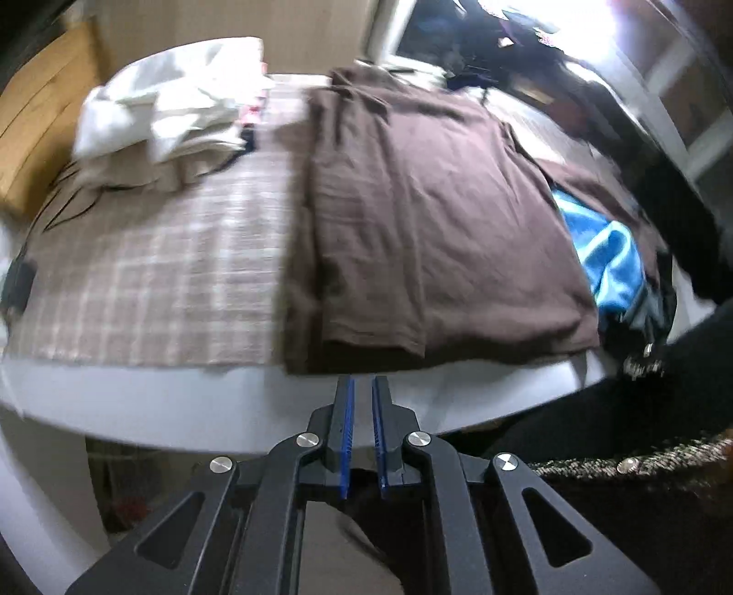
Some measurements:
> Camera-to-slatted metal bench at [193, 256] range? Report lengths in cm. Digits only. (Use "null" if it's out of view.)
null
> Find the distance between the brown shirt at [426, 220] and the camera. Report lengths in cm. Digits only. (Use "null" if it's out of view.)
30.5
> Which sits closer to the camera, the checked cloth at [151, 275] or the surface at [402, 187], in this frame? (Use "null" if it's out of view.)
checked cloth at [151, 275]
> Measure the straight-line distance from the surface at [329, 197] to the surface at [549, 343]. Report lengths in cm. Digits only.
31.1
